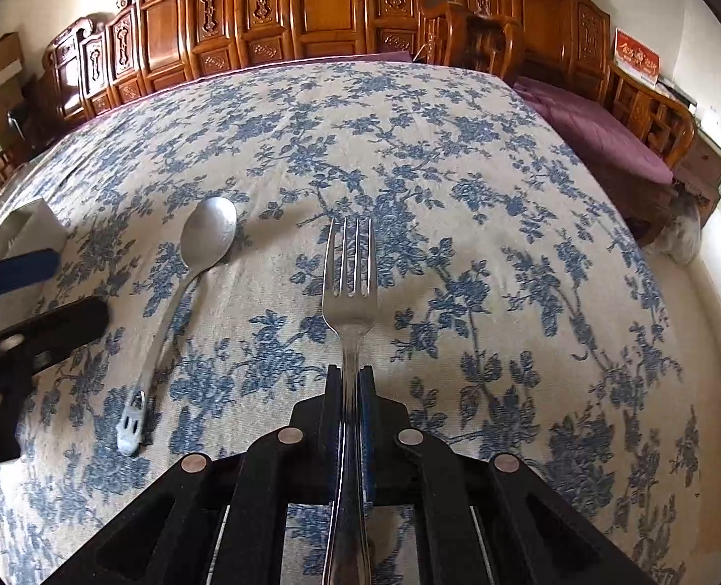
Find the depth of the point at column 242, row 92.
About 36.7 centimeters
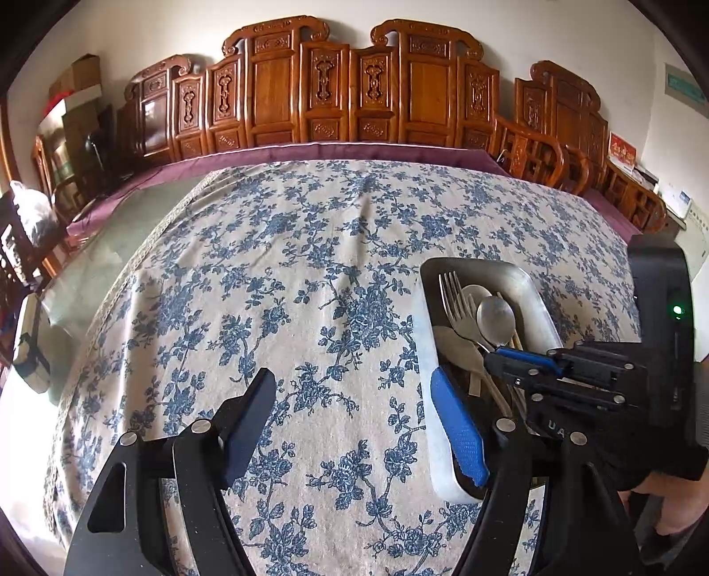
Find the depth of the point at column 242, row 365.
About 22.9 centimeters
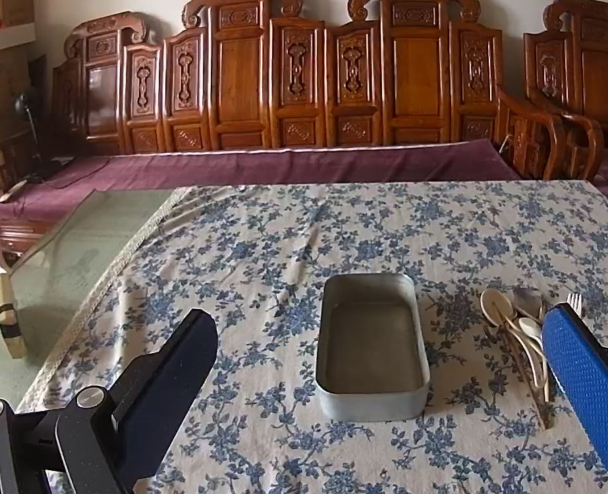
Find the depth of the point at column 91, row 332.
About 57.4 centimeters
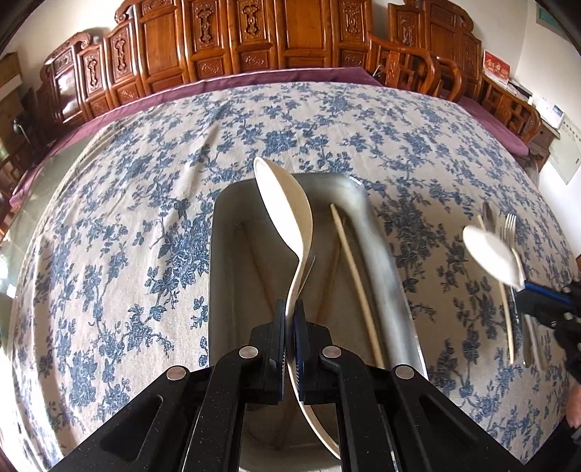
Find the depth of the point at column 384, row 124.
About 36.1 centimeters
